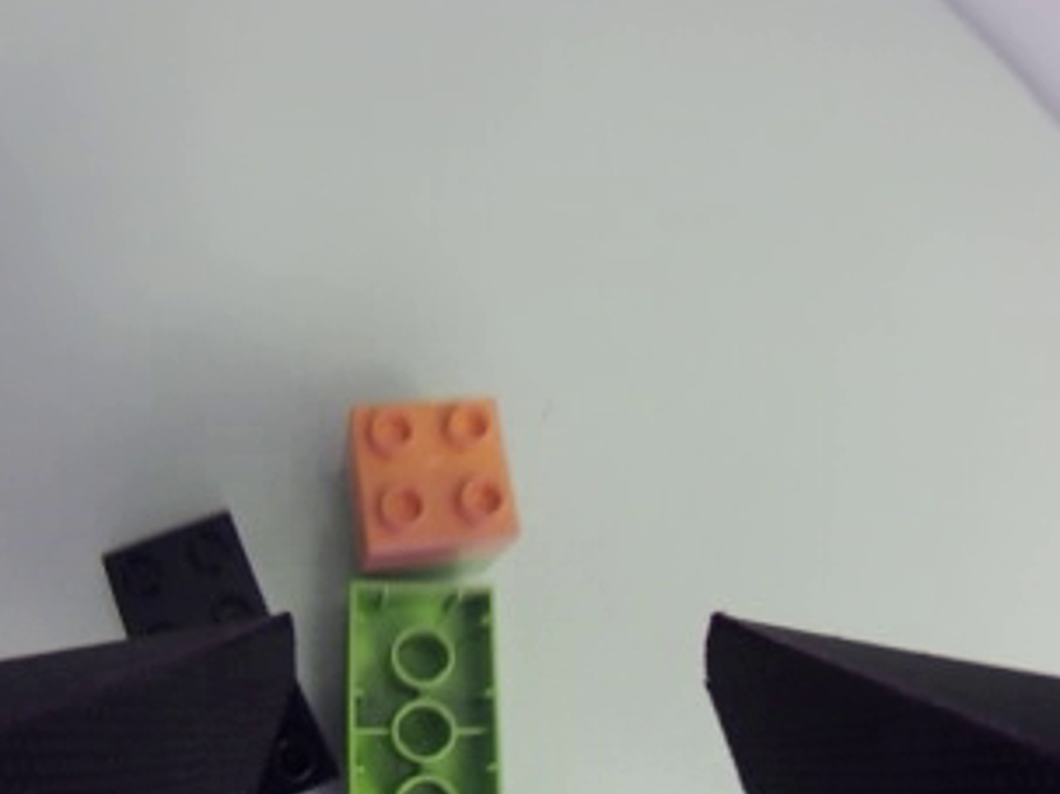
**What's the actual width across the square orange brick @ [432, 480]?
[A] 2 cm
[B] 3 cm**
B

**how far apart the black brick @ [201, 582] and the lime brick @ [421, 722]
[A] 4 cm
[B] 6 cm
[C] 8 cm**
B

